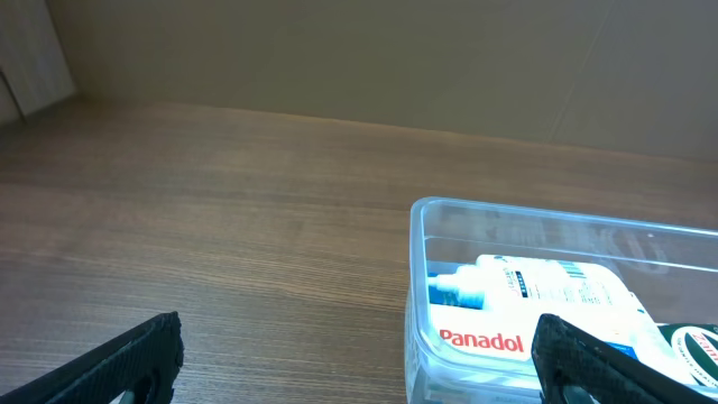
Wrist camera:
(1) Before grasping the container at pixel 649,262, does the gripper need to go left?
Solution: no
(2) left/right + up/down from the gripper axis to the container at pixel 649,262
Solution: right: 24 cm, then down: 10 cm
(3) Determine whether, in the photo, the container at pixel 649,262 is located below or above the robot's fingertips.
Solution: above
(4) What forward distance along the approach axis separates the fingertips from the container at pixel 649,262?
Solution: 17 cm
